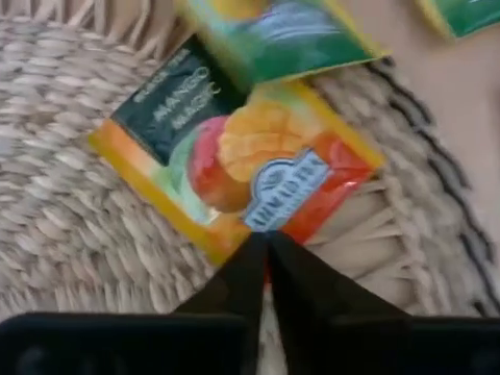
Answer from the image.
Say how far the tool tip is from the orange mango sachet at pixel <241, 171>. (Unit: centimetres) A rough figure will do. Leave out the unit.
3
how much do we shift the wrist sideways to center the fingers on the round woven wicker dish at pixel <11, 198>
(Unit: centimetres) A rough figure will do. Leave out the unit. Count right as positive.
-8
